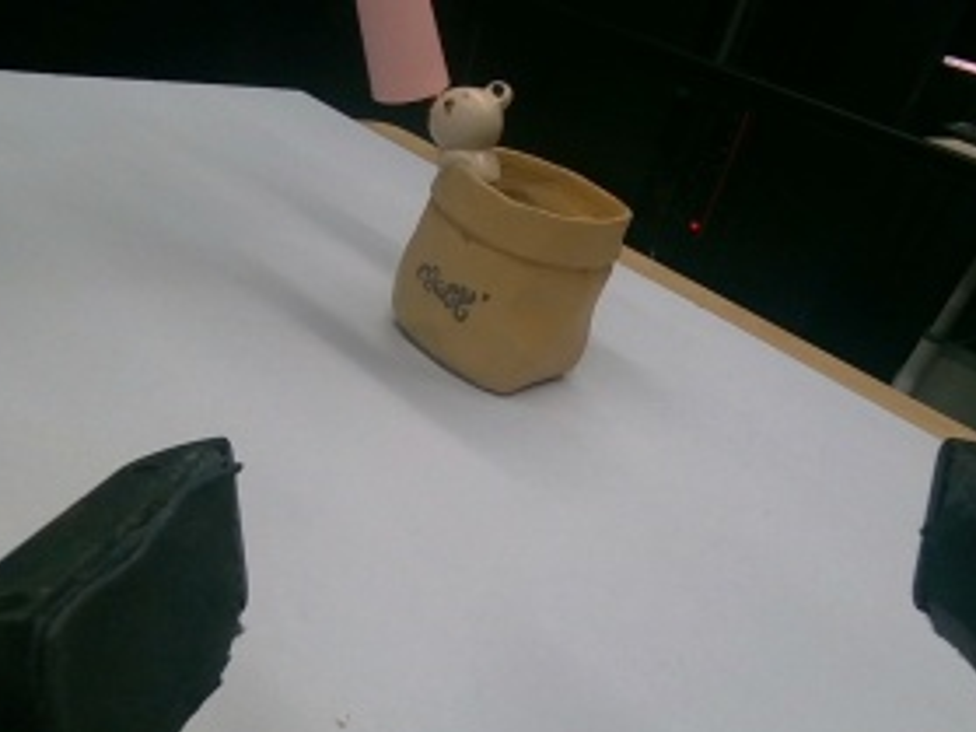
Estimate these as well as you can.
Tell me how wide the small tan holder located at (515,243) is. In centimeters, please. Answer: 7.6
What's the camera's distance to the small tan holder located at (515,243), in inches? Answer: 10.7
